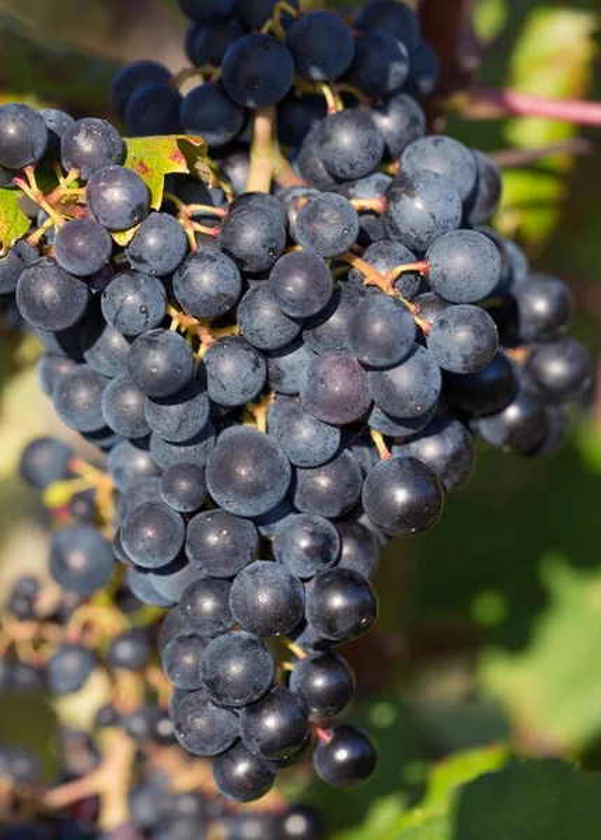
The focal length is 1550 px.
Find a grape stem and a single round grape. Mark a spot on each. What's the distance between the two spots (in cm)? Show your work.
Grape stem: pixel (262, 150), depth ≈ 32.2 cm
Single round grape: pixel (247, 472), depth ≈ 29.5 cm
Gap across the image ≈ 6.6 cm
Depth gap = 32.2 − 29.5 = 2.7 cm
Distance = √(gap across the image² + depth gap²) = √(6.6² + 2.7²) = 7.1 cm
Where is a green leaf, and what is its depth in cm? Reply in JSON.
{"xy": [163, 160], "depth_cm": 29.9}
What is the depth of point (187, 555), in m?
0.310
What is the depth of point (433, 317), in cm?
30.1
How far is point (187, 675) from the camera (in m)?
0.312
